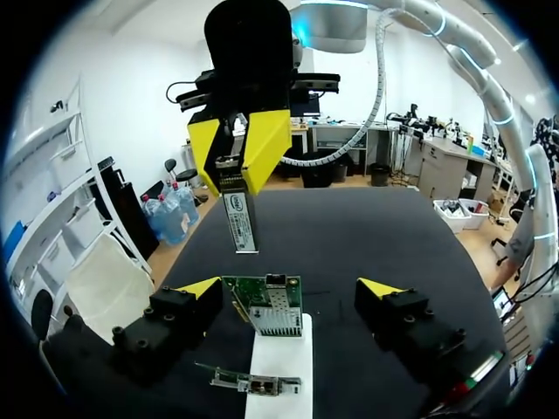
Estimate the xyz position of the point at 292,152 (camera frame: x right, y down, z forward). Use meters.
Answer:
(0.050, -0.760, 2.197)

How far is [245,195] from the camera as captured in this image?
0.102 meters

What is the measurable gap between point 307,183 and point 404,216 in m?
1.980

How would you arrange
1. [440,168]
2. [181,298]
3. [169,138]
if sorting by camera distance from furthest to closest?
[169,138] > [440,168] > [181,298]

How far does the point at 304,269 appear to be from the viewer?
0.322 metres

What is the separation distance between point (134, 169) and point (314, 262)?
2.174 metres

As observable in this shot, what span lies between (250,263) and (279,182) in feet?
7.458

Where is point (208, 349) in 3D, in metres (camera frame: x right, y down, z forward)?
(-0.117, 0.200, 0.196)

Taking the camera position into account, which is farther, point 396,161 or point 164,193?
point 396,161

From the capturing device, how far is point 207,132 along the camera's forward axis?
10.8 centimetres

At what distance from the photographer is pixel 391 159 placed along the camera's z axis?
2209 mm

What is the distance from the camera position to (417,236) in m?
0.352

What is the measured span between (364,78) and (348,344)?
305.8 cm

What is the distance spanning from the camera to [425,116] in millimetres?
2058

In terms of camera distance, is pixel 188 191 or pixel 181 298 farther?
pixel 188 191

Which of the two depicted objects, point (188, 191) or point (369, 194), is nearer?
point (369, 194)

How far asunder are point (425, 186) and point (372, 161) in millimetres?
1143

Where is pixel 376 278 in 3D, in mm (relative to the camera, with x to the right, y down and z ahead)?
(156, 114, 283)

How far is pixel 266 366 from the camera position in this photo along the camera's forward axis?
175 millimetres

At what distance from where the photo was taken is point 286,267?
32.8 centimetres

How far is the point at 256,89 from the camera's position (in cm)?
12.5

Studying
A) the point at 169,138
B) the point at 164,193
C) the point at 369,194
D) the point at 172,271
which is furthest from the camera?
the point at 169,138

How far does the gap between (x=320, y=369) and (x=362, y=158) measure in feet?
8.850
